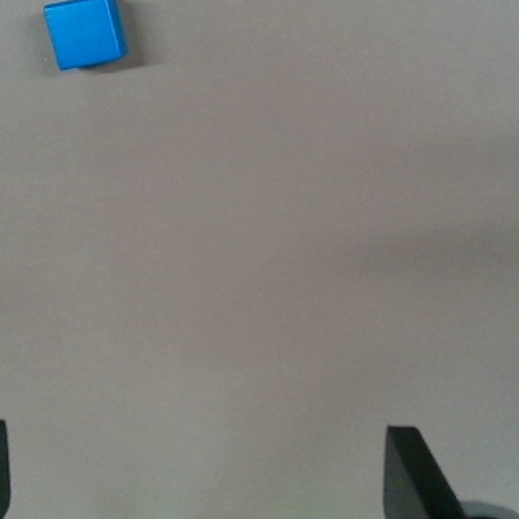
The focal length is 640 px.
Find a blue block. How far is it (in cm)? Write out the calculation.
Pixel: (85, 25)
Edge pixels: (51, 39), (121, 24)
Size in pixels = √((121 − 51)² + (39 − 24)²) = 72 px
Real size ≈ 5.4 cm
Depth = focal length × real size / size in pixels = 640 × 5.4 / 72 = 48.0 cm
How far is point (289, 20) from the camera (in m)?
0.537
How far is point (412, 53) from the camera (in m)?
0.548
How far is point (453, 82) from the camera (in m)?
0.557
